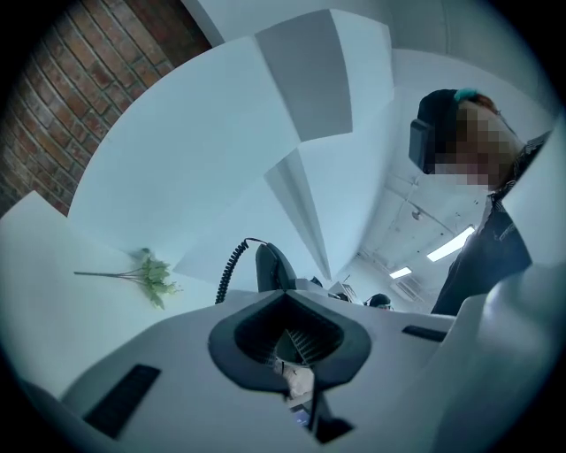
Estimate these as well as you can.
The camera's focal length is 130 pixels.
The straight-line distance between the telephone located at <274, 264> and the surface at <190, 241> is 361 mm.
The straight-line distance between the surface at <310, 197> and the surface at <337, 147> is 288 mm.
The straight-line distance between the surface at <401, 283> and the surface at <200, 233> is 4580 mm.
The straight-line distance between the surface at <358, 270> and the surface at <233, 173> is 4312 mm.
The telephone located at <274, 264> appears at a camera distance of 186 mm.
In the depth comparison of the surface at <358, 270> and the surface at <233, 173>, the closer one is the surface at <233, 173>.
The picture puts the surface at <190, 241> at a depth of 394 mm.
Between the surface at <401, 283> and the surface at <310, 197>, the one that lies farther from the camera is the surface at <401, 283>.
